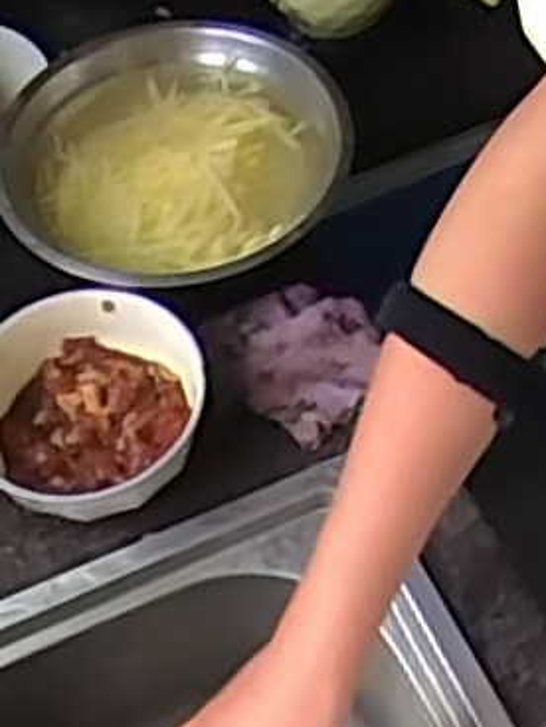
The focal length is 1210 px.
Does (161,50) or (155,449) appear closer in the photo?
(155,449)

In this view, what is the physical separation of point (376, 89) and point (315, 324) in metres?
0.257

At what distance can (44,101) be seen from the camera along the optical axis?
828mm

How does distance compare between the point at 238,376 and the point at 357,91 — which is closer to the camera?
the point at 238,376

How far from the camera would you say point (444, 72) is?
36.31 inches

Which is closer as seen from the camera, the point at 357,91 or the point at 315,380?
the point at 315,380

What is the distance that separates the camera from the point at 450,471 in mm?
496

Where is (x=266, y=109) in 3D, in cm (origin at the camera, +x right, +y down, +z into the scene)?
(-0.5, -17.9, 84.5)

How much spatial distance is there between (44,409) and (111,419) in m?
0.044

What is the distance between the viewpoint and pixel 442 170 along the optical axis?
37.89 inches

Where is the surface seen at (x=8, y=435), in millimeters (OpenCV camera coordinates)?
(-156, 43, 715)

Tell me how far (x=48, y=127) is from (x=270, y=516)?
1.050 feet

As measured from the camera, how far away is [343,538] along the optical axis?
0.494 metres

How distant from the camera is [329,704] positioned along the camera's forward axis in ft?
1.637

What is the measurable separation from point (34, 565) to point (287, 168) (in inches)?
11.96

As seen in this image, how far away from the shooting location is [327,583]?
497mm

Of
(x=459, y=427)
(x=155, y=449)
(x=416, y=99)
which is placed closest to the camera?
(x=459, y=427)

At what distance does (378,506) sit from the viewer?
19.22 inches

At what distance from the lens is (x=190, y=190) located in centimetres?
79.0

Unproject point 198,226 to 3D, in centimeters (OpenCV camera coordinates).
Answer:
(-4.8, -8.9, 77.6)

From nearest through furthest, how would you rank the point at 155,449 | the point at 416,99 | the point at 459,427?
the point at 459,427 < the point at 155,449 < the point at 416,99

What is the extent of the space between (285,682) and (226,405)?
10.65 inches

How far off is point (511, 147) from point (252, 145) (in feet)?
1.253
